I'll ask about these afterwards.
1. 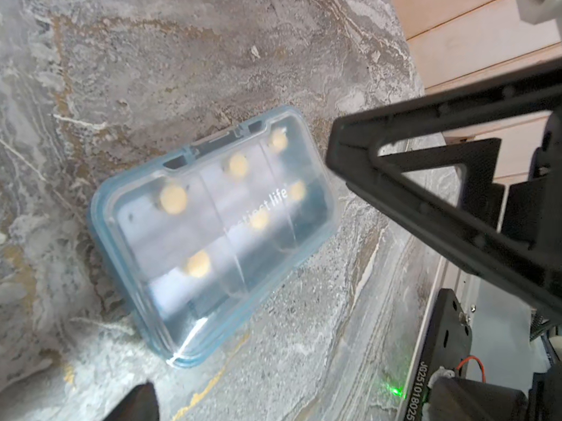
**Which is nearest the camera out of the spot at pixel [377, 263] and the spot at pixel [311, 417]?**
the spot at pixel [311, 417]

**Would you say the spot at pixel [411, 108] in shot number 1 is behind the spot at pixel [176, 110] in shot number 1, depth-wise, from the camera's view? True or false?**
false

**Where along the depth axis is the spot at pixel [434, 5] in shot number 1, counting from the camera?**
~38.7 cm

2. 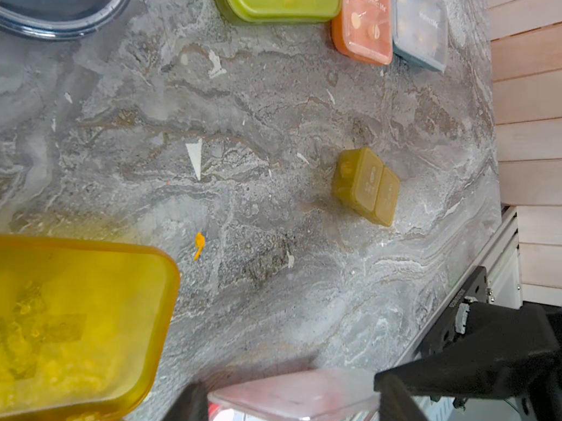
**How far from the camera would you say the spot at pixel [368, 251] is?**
~31.0 cm

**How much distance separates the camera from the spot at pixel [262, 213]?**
~22.4 cm

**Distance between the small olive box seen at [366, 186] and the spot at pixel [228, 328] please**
~12.9 cm

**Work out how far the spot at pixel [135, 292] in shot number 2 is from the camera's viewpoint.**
~16.2 cm

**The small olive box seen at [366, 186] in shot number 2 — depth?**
~25.9 cm

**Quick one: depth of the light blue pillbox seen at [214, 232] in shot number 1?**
~15.9 cm

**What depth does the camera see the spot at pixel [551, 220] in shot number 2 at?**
~63.5 cm

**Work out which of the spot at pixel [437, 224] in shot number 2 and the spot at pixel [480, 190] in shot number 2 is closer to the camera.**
the spot at pixel [437, 224] in shot number 2

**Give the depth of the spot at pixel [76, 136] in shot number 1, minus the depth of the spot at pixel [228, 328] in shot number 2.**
-8.0 cm

